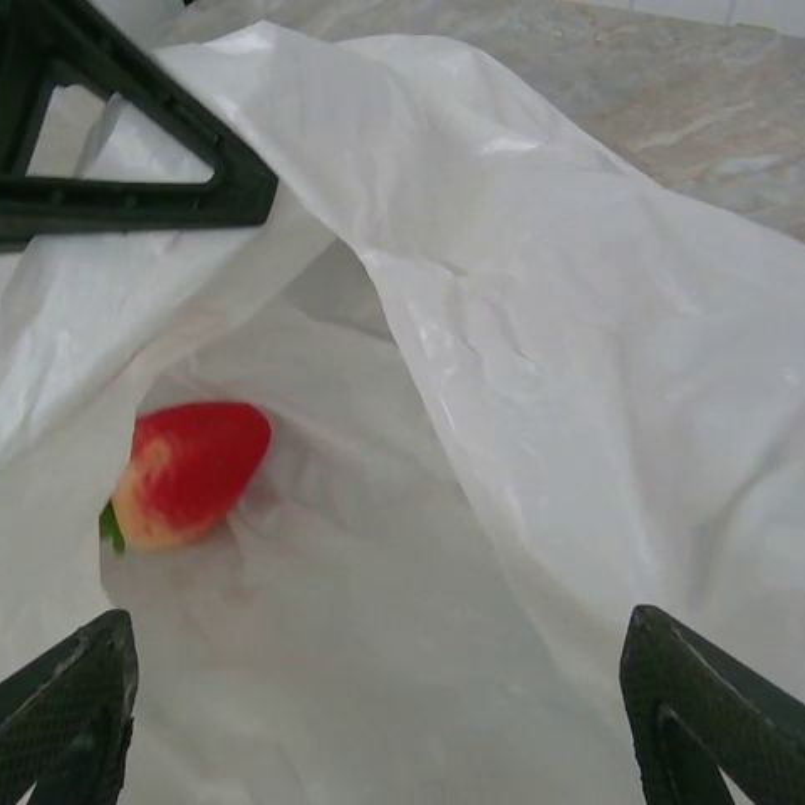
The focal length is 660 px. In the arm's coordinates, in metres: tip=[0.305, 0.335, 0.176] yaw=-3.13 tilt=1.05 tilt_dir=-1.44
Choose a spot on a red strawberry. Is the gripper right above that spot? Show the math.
Red strawberry: pixel (185, 473)
Going straight down, the gripper lands at: (470, 758)
Error right in the image ≈ -0.106 m
Error up in the image ≈ 0.101 m
Image right, in the arm's axes = (cos(yaw), sin(yaw)) = (cos(-3.13), sin(-3.13)) = (-1.000, -0.012)
Image up, in the arm's axes = (-sin(yaw), cos(yaw)) = (0.012, -1.000)
Move = error right × image right + error up × image up = -0.106 × (-1.000, -0.012) + 0.101 × (0.012, -1.000) = (0.107, -0.100) m
Goal = tip + move = (0.305, 0.335) + (0.107, -0.100) = (0.412, 0.235) m
Distance to move = √(0.107² + (-0.100)²) = 0.146 m
Lined up (within 0.02 m)? 0.146 ≥ 0.02, so no
